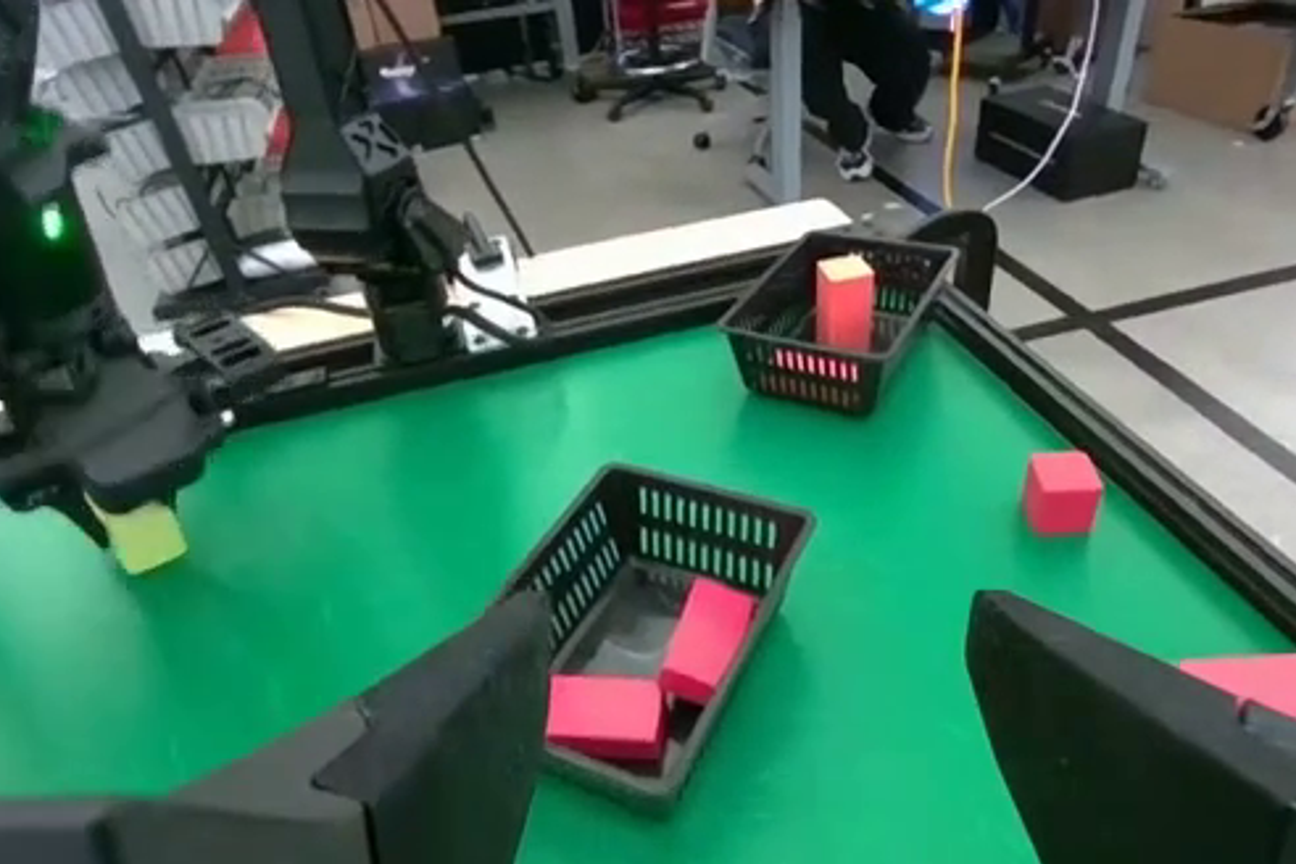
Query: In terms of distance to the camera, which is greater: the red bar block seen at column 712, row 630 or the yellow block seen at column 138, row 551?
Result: That's the yellow block.
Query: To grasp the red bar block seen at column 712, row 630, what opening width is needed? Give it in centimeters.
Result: My estimate is 2.8 centimetres.
